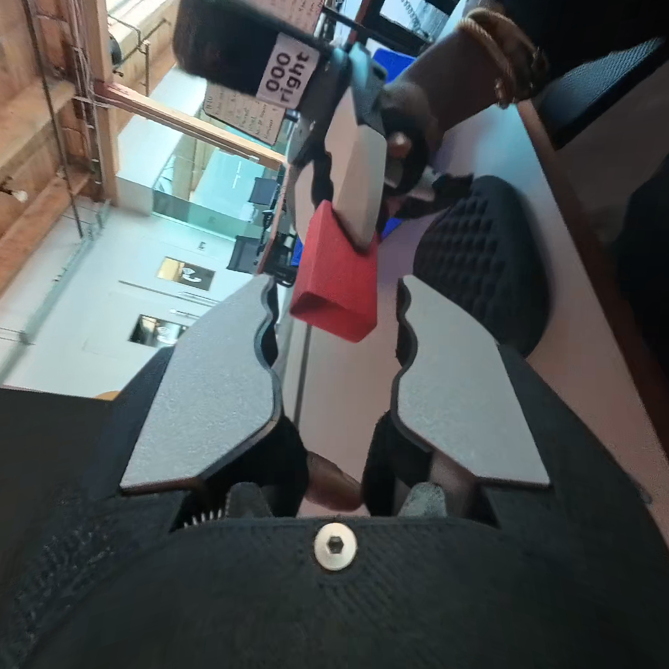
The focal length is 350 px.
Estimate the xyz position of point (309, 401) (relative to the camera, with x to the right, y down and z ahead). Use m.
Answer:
(-0.044, 0.119, 0.655)

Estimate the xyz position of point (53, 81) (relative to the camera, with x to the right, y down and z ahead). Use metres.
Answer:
(-3.095, -2.808, 3.701)

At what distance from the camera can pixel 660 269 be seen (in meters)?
0.206

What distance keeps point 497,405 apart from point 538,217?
0.744ft

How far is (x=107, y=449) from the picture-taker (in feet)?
0.228

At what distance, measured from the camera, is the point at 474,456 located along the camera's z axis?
0.219 feet

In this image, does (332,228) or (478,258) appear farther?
(478,258)

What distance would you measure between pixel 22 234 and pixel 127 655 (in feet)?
18.678

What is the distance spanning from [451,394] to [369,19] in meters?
1.881

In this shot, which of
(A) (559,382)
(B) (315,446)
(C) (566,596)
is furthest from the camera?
(B) (315,446)

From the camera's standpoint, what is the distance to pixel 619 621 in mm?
48

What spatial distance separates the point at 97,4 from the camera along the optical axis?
3283 mm

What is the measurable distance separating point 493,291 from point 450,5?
8.082 feet

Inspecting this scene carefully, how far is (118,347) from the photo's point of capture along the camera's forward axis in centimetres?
468.6

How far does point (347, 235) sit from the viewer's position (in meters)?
0.144

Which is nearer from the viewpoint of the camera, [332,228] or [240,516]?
[240,516]

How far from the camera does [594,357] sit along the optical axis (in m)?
0.188

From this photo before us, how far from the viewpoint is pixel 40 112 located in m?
3.519

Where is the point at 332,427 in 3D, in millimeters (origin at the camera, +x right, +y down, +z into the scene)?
(-1, 131, 519)

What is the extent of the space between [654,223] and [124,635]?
31.0 centimetres

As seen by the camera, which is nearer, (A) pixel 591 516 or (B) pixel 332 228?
(A) pixel 591 516

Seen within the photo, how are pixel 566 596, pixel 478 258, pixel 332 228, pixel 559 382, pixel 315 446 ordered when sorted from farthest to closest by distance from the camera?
pixel 315 446, pixel 478 258, pixel 559 382, pixel 332 228, pixel 566 596

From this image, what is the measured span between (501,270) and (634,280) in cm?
8.0
